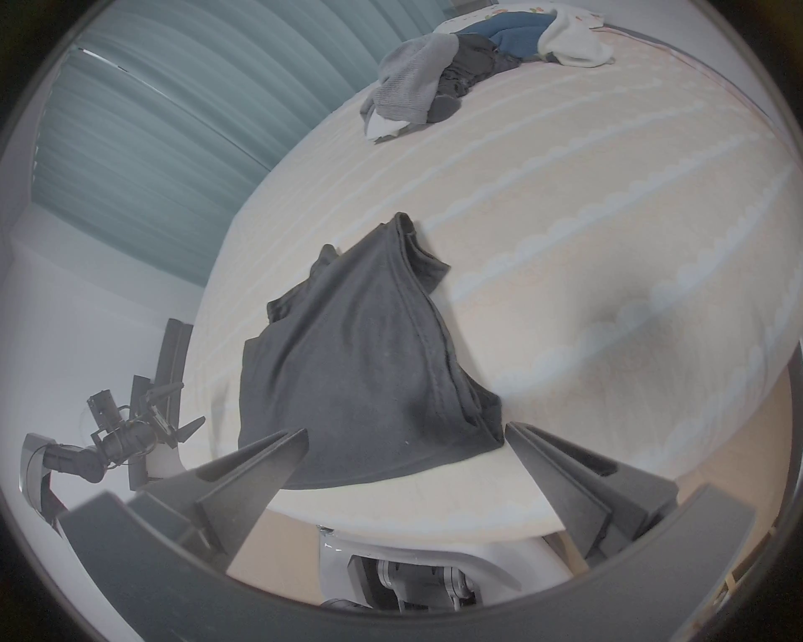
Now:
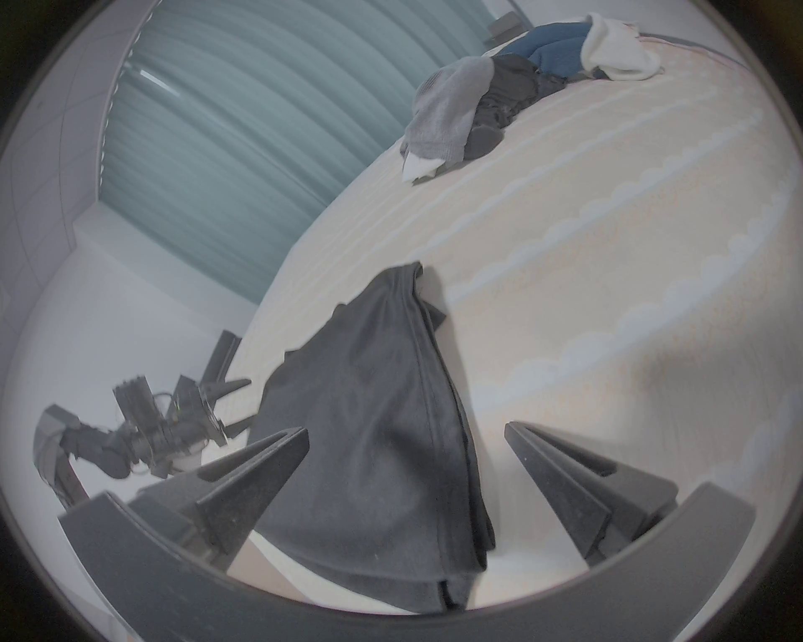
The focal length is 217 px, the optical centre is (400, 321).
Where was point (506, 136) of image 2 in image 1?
[463, 104]
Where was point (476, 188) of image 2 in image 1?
[440, 146]
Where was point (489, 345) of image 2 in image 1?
[464, 250]
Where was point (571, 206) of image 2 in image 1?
[515, 160]
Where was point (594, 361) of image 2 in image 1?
[535, 250]
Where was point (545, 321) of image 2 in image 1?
[501, 231]
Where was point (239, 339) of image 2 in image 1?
[188, 324]
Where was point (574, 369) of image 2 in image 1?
[523, 255]
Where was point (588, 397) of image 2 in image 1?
[535, 269]
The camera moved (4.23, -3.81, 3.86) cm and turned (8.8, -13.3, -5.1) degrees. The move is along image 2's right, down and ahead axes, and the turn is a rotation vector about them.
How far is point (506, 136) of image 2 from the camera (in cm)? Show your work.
In image 1: (463, 104)
Lens distortion: too large to triangulate
Depth ≈ 21.4 cm
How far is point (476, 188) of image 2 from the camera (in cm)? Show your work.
In image 1: (440, 146)
Lens distortion: too large to triangulate
Depth ≈ 19.7 cm
